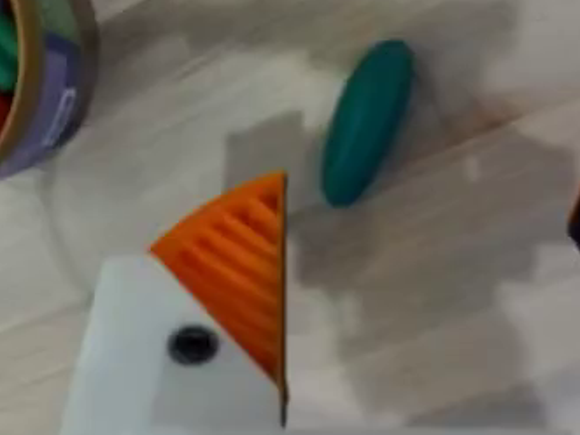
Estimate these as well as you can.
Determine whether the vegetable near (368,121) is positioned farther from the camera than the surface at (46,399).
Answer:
no
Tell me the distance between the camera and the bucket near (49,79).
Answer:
about 11.7 inches
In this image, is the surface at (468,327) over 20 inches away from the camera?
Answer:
no
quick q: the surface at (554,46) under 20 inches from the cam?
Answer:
yes
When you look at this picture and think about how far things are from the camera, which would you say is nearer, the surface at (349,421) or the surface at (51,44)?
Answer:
the surface at (51,44)
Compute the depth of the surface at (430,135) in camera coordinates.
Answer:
about 13.8 inches
